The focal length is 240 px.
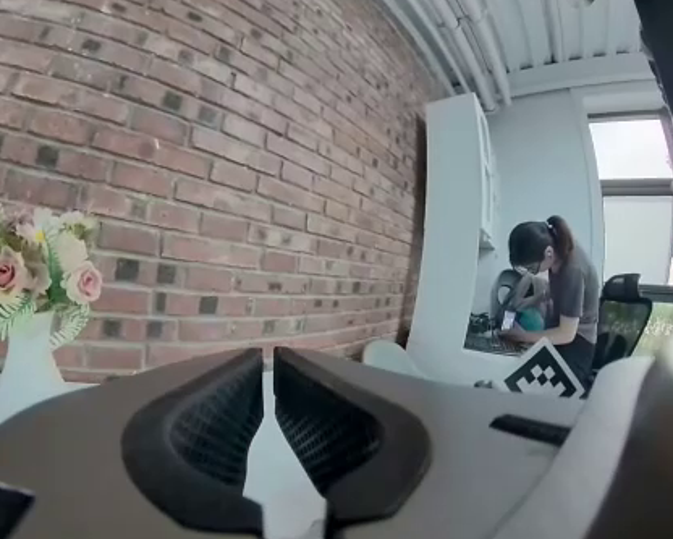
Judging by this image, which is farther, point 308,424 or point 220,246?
point 220,246

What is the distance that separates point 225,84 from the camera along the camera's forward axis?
1.430 feet

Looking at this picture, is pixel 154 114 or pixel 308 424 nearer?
pixel 308 424

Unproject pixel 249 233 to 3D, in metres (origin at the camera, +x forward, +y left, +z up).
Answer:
(0.557, 0.206, 0.084)

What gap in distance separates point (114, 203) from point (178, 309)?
25.9 centimetres

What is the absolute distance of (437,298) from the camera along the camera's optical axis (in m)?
1.168

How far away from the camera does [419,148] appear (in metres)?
1.313

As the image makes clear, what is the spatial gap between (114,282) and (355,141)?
2.840 feet

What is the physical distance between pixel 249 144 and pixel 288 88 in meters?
0.244

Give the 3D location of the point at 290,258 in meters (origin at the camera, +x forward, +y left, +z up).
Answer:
(0.669, 0.125, 0.030)

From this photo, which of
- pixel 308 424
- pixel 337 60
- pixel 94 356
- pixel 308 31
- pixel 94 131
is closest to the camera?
pixel 308 424

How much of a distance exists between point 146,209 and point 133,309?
20.5 centimetres

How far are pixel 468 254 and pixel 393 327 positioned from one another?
1.583 ft

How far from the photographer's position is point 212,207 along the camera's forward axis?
0.472 meters

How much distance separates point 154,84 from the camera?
0.315 metres

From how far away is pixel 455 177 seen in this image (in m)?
1.132

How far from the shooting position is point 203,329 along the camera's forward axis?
499mm

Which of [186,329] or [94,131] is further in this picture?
[186,329]

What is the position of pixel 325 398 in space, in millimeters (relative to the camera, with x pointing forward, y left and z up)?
(78, 2, -42)

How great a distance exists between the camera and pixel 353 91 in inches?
32.11

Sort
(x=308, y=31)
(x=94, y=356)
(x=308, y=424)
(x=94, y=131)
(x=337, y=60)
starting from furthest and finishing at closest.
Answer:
(x=337, y=60) > (x=308, y=31) > (x=94, y=356) > (x=94, y=131) > (x=308, y=424)

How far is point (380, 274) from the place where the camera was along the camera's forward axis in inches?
42.22

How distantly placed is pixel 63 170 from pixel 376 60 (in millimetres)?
1284
